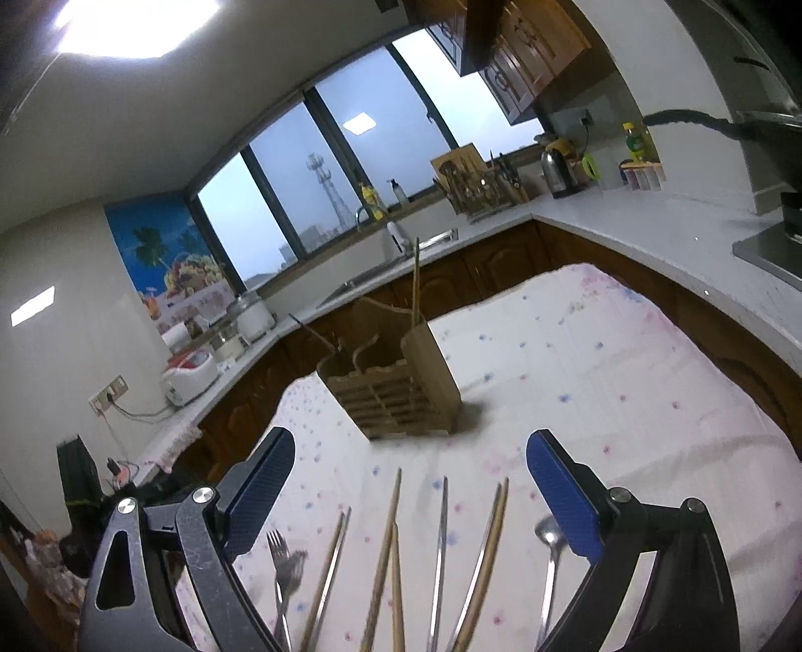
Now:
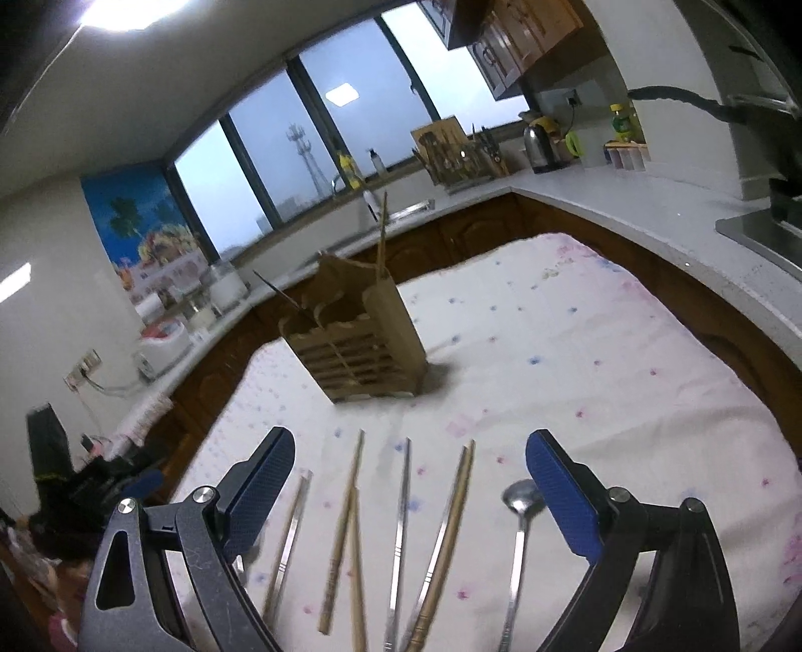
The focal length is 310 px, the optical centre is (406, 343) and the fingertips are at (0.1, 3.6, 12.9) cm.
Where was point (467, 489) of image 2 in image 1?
[502, 523]
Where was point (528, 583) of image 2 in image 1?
[557, 609]
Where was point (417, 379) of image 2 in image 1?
[452, 419]
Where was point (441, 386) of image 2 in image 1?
[476, 426]
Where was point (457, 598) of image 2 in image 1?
[493, 623]
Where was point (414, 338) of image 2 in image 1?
[448, 378]
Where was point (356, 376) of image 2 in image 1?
[393, 416]
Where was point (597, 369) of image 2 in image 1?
[623, 404]
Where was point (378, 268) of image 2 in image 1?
[413, 314]
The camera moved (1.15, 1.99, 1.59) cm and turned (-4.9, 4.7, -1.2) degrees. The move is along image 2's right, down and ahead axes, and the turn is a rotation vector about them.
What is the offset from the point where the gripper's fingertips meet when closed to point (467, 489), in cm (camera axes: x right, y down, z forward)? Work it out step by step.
In image 1: (502, 523)
Lens distortion: too large to triangulate
Depth by eye ≈ 23.7 cm
Right of the camera ≈ 5.2 cm
Down from the camera ≈ 12.3 cm
Offset = (right, down, depth) - fingertips = (5.2, 12.3, 23.7) - (0.1, 3.6, 12.9) = (5.1, 8.7, 10.8) cm
If I closed now, would that point be between the fingertips? no
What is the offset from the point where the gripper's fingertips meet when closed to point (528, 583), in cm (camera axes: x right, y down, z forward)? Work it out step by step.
In image 1: (557, 609)
Lens distortion: too large to triangulate
Depth by eye ≈ 14.6 cm
Right of the camera ≈ 8.0 cm
Down from the camera ≈ 15.9 cm
Offset = (right, down, depth) - fingertips = (8.0, 15.9, 14.6) - (0.1, 3.6, 12.9) = (7.9, 12.3, 1.7) cm
If I closed now, would that point be between the fingertips? no
